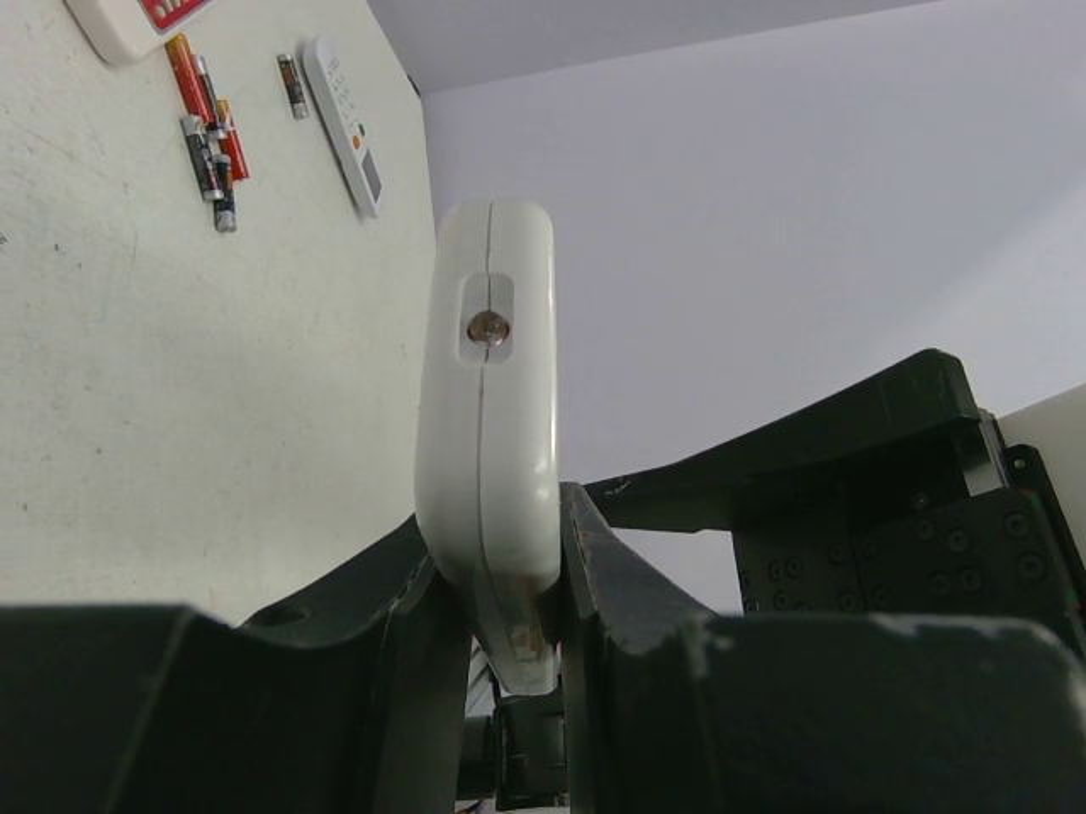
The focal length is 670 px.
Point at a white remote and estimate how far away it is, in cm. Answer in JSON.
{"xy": [326, 77], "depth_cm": 50.8}
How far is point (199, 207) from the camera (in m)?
0.352
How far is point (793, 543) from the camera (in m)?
0.216
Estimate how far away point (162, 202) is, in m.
0.320
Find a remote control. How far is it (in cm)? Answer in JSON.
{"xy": [126, 29], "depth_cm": 28.8}
